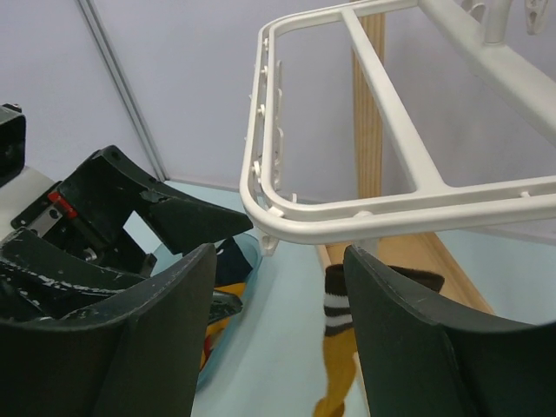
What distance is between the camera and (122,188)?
25.3 centimetres

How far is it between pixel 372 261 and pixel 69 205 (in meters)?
0.20

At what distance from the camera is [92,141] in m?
0.93

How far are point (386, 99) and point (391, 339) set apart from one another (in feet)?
0.64

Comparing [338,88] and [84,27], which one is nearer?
[338,88]

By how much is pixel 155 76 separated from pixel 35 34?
267 millimetres

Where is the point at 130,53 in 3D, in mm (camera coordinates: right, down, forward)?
(-404, -421, 901)

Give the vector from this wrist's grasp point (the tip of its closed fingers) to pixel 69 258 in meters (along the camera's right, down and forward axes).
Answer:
(-0.111, 0.008, 0.028)

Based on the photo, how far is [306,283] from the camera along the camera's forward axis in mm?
700

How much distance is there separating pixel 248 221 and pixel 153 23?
76.9 centimetres

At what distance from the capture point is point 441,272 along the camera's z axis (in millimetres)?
653

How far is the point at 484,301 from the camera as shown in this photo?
1.813 feet

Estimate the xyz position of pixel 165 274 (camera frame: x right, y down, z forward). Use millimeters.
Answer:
(-36, 20, 104)

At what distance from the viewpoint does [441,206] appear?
166 millimetres

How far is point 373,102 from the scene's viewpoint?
1.792 feet

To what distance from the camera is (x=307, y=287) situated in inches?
27.31

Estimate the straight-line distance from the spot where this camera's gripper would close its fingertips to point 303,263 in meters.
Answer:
0.60

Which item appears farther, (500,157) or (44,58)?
(44,58)

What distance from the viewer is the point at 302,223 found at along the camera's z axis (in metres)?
0.18

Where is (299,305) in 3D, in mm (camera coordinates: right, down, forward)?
(34, 184, 662)

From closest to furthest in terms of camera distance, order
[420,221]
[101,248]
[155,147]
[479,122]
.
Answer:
[420,221]
[101,248]
[479,122]
[155,147]

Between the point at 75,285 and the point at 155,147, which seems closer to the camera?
the point at 75,285

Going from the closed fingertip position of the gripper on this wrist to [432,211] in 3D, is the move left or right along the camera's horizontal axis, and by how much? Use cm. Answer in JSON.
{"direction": "right", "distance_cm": 7.4}

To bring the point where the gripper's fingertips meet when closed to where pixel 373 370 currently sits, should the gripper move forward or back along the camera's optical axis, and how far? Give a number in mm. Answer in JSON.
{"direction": "back", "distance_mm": 48}

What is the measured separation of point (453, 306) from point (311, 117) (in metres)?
0.73

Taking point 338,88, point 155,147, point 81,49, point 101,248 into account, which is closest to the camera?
point 101,248

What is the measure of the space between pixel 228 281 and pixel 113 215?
1.529ft
